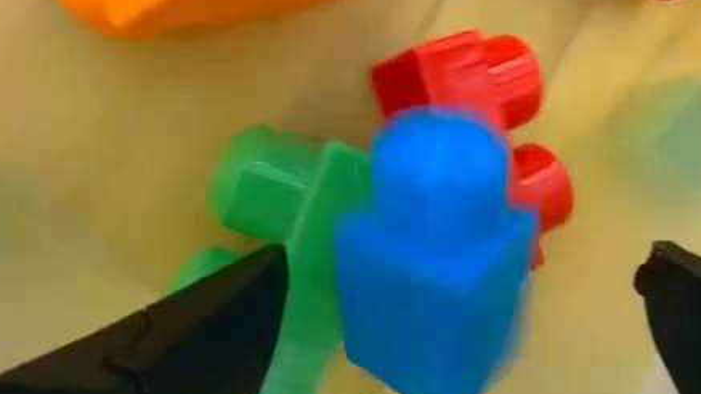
Of the point at (438, 90) and the point at (586, 69), the camera is closer to the point at (438, 90).
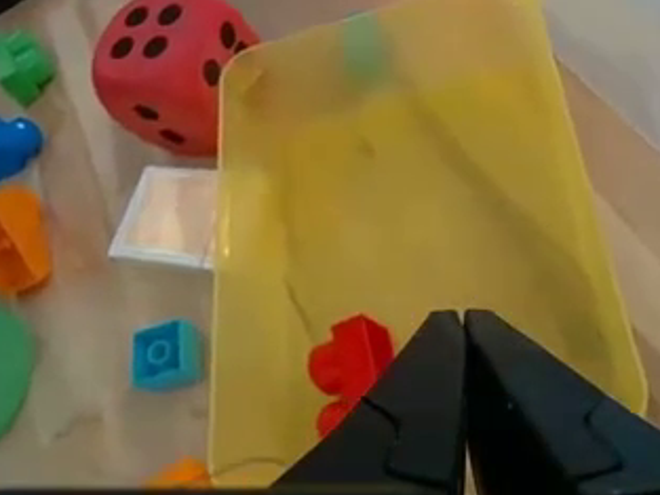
Of the point at (233, 22) and the point at (445, 272), the camera is closer to the point at (445, 272).
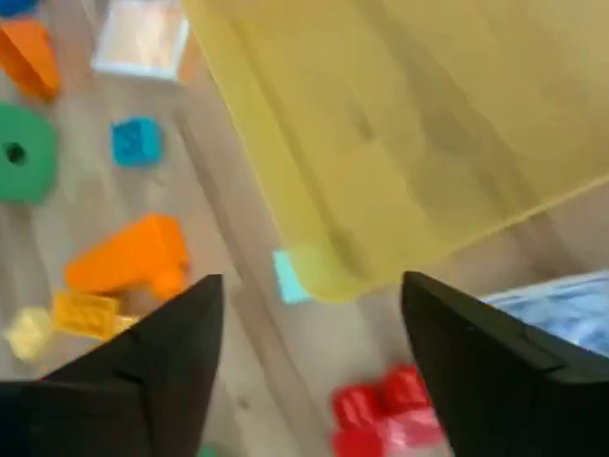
Of the point at (379, 423) and the point at (194, 70), the camera is closer to the point at (379, 423).
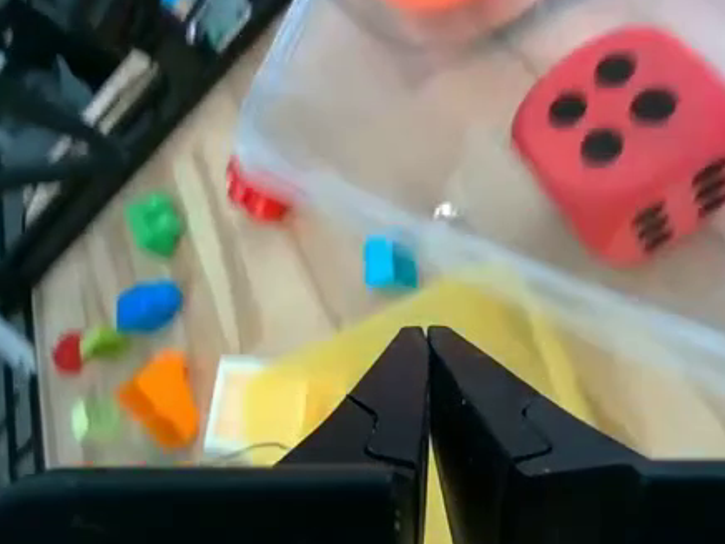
Of the point at (15, 247) and the point at (260, 157), the camera is closer to the point at (260, 157).
